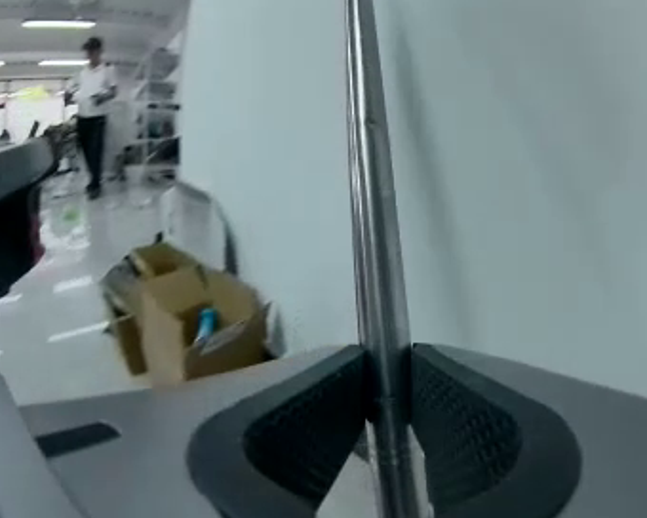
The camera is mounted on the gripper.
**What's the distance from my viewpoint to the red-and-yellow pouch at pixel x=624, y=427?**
I can't spot any red-and-yellow pouch.

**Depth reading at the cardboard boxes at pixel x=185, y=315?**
55.9 cm

